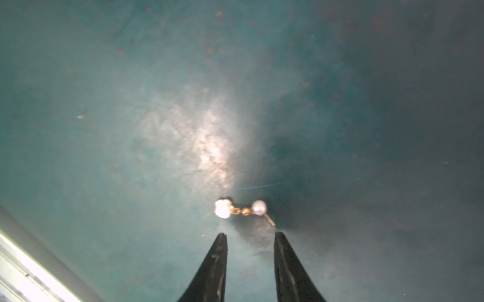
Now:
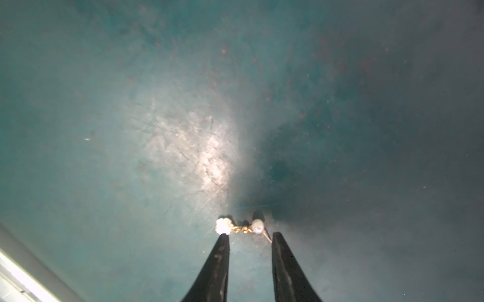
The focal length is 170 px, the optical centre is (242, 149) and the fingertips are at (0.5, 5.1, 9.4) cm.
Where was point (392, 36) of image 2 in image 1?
out of view
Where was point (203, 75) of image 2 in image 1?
[197, 43]
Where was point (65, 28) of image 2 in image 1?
out of view
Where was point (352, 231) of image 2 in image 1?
[361, 213]
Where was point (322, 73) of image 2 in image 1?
[328, 34]
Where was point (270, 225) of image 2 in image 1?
[272, 207]
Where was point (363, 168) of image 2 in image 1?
[373, 143]
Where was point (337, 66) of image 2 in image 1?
[346, 25]
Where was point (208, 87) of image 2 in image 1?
[203, 56]
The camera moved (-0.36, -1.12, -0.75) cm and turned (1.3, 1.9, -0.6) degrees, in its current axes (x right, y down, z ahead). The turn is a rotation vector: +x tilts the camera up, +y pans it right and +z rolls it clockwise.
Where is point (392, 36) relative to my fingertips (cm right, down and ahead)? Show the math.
Same point in image 1: out of view, so can't triangulate
Estimated depth: about 8.7 cm
Right of the camera: about 7.7 cm
Down from the camera: about -5.4 cm
From the fingertips = (right, down, depth) - fingertips = (7.7, -5.4, 8.7) - (0.5, 5.1, 9.4) = (7.2, -10.5, -0.7) cm
Would the fingertips close on that exact spot? no
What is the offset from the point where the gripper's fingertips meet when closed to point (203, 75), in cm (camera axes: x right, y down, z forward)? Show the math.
Same point in image 1: (197, 43)
Lens distortion: small
With the camera's turn undone = (197, 43) rotated by (-1.3, -1.9, 0.6) degrees = (193, 47)
Disparity in y = 47 - 75 = -28 px
Pixels from centre = 47 - 149 = -102 px
Depth = (focal length * move down - pixels from centre * move ahead) / disparity = (170 * (-1.12) - (-102) * (-0.75)) / (-28) = (-190.4 - 76.5) / (-28) = -266.9 / (-28) = 9.5 cm
Right of the camera: about -2.2 cm
Down from the camera: about -3.8 cm
From the fingertips = (right, down, depth) - fingertips = (-2.2, -3.8, 9.5) - (0.5, 5.1, 9.4) = (-2.7, -8.9, 0.1) cm
Would the fingertips close on that exact spot? no
